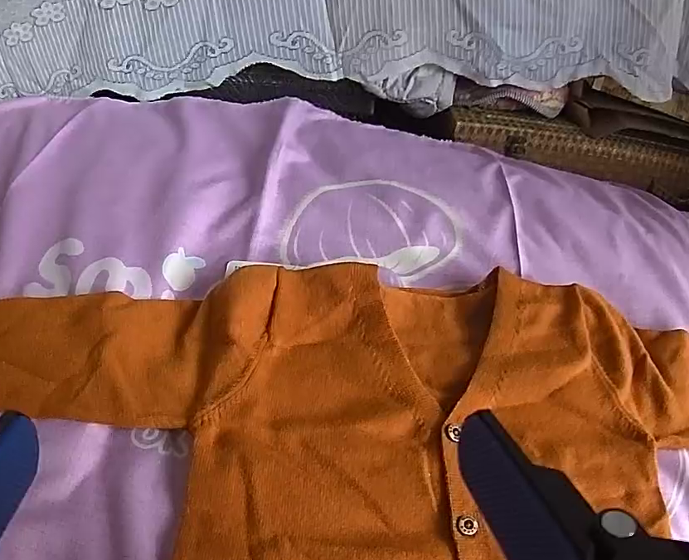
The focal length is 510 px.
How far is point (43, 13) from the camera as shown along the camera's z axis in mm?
551

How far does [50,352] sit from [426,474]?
0.900 feet

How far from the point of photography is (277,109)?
22.87 inches

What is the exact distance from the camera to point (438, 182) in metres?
0.496

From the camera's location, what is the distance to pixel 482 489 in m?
0.105

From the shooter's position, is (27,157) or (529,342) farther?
(27,157)

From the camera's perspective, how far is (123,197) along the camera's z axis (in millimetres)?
451

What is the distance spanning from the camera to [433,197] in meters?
0.482

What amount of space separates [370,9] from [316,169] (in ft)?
0.782

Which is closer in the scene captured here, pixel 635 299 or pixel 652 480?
pixel 652 480

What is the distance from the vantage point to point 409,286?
0.429 metres

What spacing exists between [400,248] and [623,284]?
21.4 cm

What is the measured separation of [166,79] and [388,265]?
1.418 feet

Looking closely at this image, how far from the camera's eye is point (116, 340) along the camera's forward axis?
13.61 inches

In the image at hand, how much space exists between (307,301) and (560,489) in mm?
299

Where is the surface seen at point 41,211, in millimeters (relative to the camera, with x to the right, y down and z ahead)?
(-285, -66, 422)

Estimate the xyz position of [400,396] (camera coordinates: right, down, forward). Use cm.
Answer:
(3.8, 7.6, 33.1)

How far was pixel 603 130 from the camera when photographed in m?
0.623

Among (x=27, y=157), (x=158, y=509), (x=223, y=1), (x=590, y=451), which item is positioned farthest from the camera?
(x=223, y=1)

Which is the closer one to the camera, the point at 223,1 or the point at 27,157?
the point at 27,157

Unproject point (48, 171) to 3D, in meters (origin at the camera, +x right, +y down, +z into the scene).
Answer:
(-0.306, -0.115, 0.462)

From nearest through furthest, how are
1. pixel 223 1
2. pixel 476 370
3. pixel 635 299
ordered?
1. pixel 476 370
2. pixel 635 299
3. pixel 223 1

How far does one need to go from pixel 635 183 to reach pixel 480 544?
0.592m
